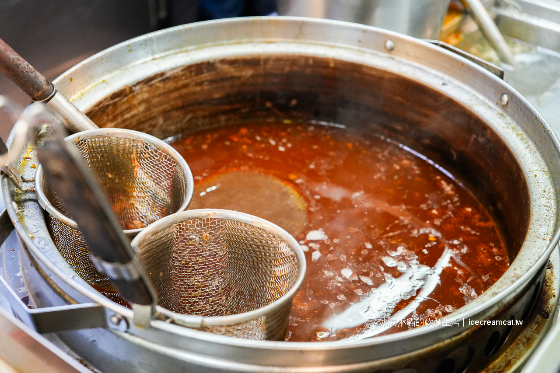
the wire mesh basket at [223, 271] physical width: 5.3 in
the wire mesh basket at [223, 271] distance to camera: 24.2 in
